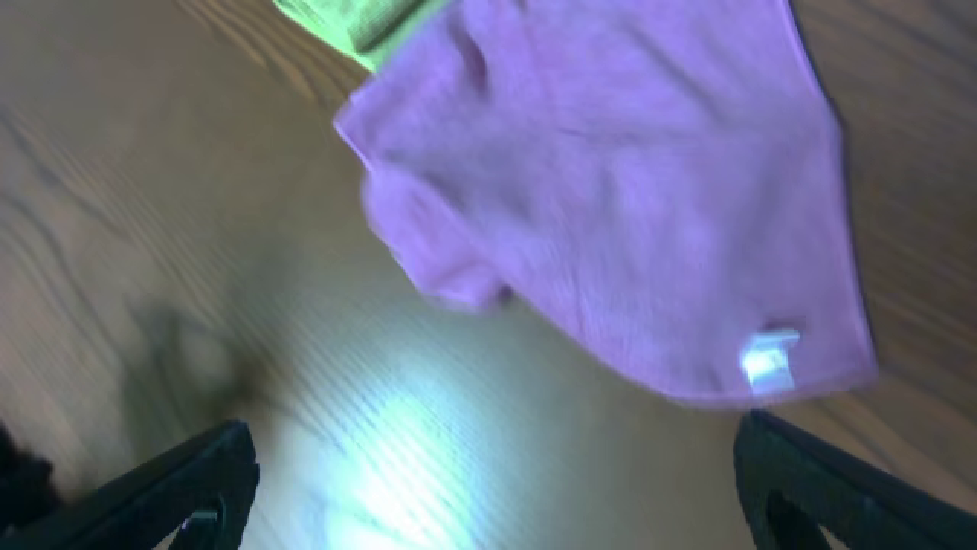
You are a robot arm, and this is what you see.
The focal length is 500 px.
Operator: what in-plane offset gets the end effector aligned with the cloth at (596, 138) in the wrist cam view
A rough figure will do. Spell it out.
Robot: right: seven centimetres; up: two centimetres
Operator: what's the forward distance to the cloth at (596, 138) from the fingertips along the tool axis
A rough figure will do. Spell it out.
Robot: twenty-four centimetres
